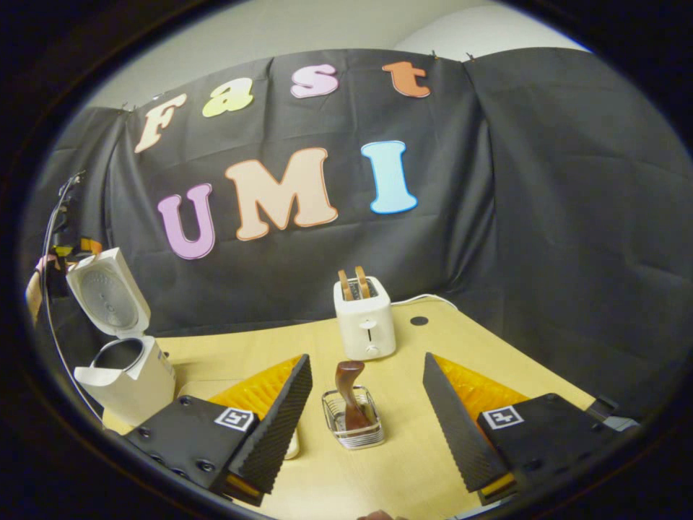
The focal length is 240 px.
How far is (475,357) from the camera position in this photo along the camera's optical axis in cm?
42.3

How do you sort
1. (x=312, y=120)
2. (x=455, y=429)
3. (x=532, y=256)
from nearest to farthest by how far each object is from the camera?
(x=455, y=429)
(x=532, y=256)
(x=312, y=120)

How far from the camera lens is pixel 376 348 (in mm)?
469

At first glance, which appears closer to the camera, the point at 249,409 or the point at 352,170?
the point at 249,409

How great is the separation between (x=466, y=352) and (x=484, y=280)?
17.93 inches

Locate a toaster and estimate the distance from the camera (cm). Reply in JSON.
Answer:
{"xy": [364, 321], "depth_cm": 45.8}

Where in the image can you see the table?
(413, 461)

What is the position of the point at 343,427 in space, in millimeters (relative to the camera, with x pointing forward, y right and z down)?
(252, -12, 274)

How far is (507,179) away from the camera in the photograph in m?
0.69

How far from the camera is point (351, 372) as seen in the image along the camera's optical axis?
8.30 inches

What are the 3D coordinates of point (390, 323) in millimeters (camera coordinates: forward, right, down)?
(475, 92, 156)

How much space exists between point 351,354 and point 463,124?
1.02 meters

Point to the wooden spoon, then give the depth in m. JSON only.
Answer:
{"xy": [349, 391], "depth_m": 0.228}

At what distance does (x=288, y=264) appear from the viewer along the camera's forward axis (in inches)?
30.79

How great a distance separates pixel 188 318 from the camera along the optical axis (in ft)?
2.52

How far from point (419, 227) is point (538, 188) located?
494mm

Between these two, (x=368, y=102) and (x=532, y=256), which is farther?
(x=368, y=102)

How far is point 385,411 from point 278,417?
1.180 feet

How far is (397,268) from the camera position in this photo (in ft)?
2.56

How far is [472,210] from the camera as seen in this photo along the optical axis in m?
0.74

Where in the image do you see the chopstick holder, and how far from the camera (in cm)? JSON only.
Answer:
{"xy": [353, 428], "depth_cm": 23.4}
